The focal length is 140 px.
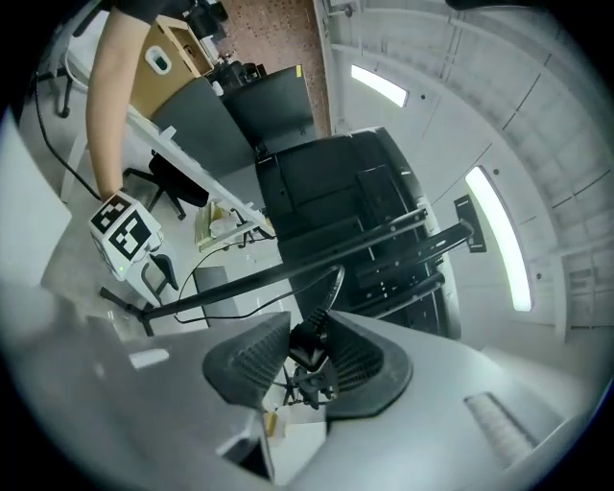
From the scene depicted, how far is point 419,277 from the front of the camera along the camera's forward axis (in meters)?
0.412

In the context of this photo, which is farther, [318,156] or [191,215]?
[191,215]

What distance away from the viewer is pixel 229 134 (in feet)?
1.465

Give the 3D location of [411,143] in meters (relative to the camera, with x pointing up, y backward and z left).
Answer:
(1.397, -1.556, -1.425)

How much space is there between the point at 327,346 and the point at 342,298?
1.316ft

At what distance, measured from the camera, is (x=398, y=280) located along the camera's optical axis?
0.420m

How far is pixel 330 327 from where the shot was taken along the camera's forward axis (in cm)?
9.7

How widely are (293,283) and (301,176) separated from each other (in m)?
0.413

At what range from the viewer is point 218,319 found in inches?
20.18

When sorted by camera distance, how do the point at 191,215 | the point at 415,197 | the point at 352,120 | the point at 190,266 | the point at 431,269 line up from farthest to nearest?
the point at 352,120 > the point at 191,215 > the point at 190,266 > the point at 415,197 > the point at 431,269

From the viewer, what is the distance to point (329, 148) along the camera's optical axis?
0.569 metres

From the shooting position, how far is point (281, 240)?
20.25 inches

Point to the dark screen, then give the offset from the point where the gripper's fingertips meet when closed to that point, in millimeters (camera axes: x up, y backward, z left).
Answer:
(331, 188), offset (263, -433, -91)

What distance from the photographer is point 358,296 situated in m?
0.464

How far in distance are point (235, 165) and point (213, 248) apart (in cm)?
99.2

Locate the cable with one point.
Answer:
(308, 345)

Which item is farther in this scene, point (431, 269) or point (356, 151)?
point (356, 151)

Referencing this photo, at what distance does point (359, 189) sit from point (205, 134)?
1.994 ft

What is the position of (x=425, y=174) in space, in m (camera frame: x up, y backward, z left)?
(0.949, -1.583, -1.602)
